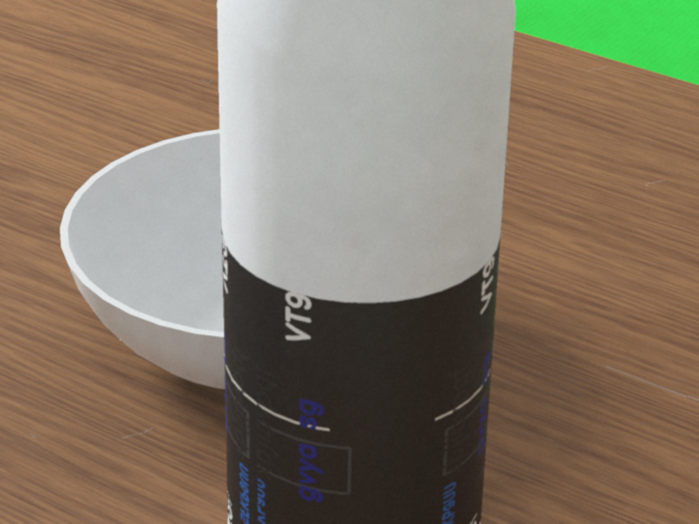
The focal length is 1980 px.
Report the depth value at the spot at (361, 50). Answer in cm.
around 54.8 centimetres
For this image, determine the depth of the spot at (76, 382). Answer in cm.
around 81.6 centimetres
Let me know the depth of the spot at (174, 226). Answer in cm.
around 87.4 centimetres
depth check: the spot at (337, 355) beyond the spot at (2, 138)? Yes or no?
no
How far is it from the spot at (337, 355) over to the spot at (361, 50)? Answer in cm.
around 10.2 centimetres
